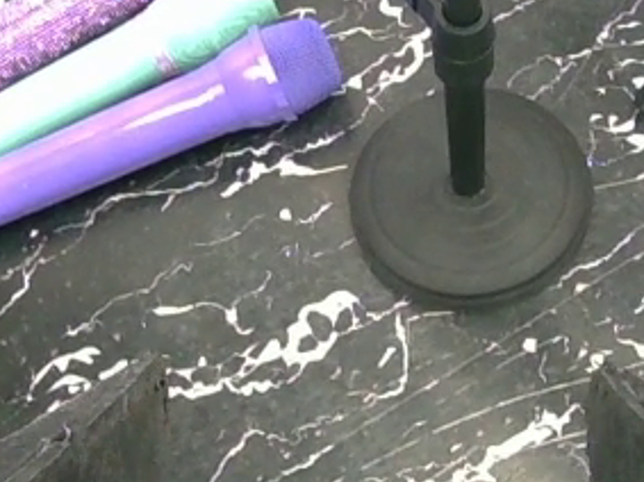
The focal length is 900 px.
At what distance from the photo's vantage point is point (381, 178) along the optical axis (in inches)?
17.45

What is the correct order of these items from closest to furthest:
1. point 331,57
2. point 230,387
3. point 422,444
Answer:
1. point 422,444
2. point 230,387
3. point 331,57

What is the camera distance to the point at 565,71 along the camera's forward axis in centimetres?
45.3

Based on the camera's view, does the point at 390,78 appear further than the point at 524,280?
Yes

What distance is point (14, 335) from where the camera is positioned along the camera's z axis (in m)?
0.449

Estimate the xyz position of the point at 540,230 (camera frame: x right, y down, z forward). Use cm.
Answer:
(10.3, -0.5, 41.5)

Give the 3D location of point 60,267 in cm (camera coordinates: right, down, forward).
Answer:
(-13.2, 1.4, 46.1)

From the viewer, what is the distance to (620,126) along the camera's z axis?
17.09 inches

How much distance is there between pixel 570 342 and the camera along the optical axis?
393mm

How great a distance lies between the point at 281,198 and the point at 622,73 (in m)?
0.184

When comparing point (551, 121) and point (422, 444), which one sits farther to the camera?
point (551, 121)

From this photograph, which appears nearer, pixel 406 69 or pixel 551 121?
pixel 551 121

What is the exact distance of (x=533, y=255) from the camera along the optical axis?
1.344 ft

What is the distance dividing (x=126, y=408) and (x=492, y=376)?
28.6 cm

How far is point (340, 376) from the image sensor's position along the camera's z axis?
40.7 cm

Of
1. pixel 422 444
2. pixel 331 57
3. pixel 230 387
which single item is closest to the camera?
pixel 422 444

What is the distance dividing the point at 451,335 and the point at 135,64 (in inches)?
8.40

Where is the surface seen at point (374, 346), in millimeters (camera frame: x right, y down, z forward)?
(25, 49, 410)

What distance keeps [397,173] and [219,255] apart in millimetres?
96

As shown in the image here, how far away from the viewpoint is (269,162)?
46.4 cm

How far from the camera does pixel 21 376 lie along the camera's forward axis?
1.439 feet

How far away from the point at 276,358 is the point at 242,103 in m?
0.126

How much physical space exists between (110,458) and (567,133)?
356 millimetres
